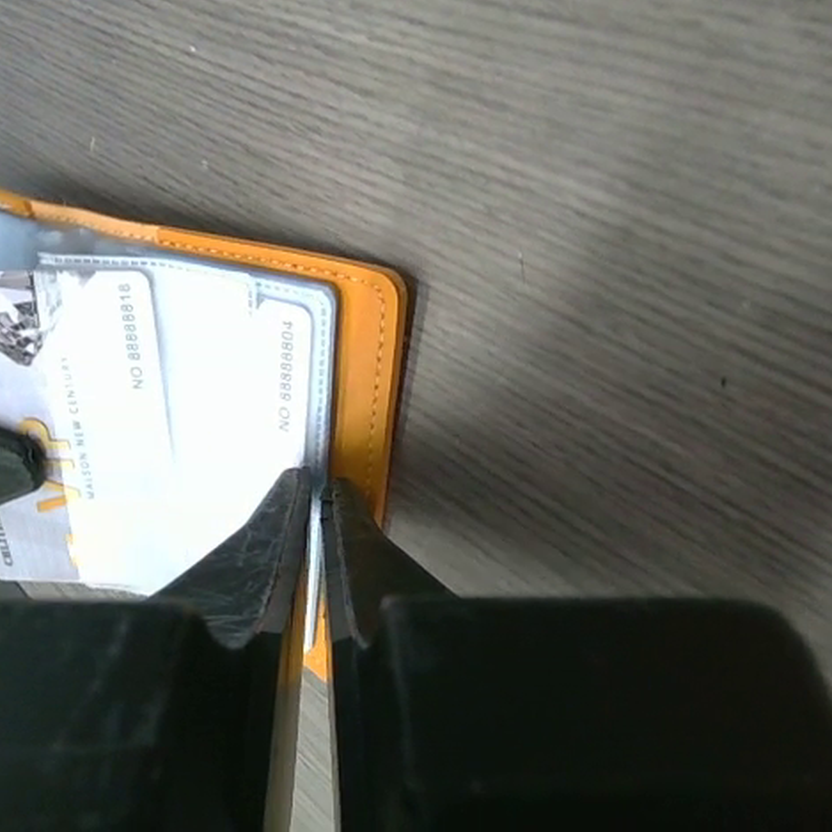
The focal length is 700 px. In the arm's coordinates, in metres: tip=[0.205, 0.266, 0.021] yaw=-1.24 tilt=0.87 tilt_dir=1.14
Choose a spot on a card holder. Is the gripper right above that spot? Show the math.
Card holder: at (369, 291)
Going straight down, the gripper lands at: (314, 489)
Gap right in the picture ≈ 0.012 m
Gap up in the picture ≈ 0.044 m
Picture right, in the arm's axes = (cos(yaw), sin(yaw)) = (cos(-1.24), sin(-1.24)) = (0.325, -0.946)
Picture up, in the arm's axes = (-sin(yaw), cos(yaw)) = (0.946, 0.325)
Move = gap right * picture right + gap up * picture up = 0.012 * (0.325, -0.946) + 0.044 * (0.946, 0.325) = (0.046, 0.003) m
New position = tip + move = (0.205, 0.266) + (0.046, 0.003) = (0.251, 0.269) m
Distance to move = sqrt(0.046^2 + 0.003^2) = 0.046 m
Lined up (within 0.02 m)? 0.046 >= 0.02, so no
